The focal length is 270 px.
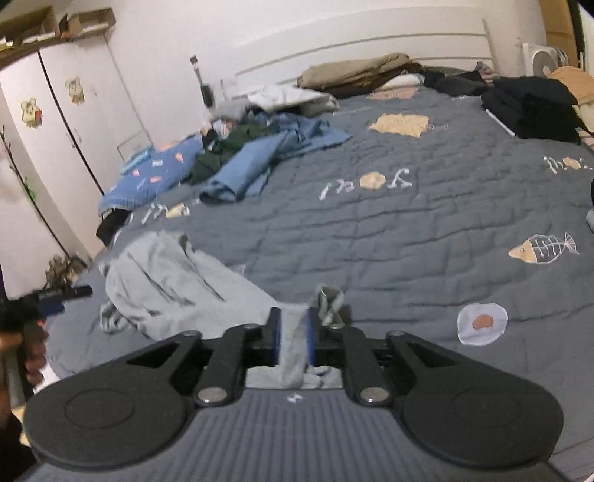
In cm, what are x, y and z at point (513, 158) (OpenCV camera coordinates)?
(50.9, -21.0, 46.5)

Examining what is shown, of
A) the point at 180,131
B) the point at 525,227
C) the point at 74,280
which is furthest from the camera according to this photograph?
the point at 180,131

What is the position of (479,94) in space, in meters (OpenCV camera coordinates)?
(0.818, -0.679, 0.871)

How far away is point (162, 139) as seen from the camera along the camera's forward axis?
7.333 ft

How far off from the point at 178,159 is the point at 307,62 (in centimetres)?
105.1

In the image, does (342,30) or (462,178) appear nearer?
(462,178)

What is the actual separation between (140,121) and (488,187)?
272.2 centimetres

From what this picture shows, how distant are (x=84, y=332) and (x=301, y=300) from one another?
0.485 meters

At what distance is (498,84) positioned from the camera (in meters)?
0.611

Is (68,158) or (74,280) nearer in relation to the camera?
(68,158)

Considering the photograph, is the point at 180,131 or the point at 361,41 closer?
the point at 361,41

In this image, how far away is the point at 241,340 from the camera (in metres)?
0.088

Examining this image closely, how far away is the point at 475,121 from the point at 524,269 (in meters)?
0.657

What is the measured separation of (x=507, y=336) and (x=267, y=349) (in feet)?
0.934

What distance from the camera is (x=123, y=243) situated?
699mm

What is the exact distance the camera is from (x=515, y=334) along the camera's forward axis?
0.725ft

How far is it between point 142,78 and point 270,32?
4.114 ft

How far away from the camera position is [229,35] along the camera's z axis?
1485 mm

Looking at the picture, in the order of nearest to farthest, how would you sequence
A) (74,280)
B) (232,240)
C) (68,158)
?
1. (232,240)
2. (68,158)
3. (74,280)

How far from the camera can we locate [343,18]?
3.993 feet

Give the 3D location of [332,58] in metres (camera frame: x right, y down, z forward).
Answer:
(0.242, -1.185, 1.412)

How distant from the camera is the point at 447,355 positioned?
0.229ft

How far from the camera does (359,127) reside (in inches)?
33.37
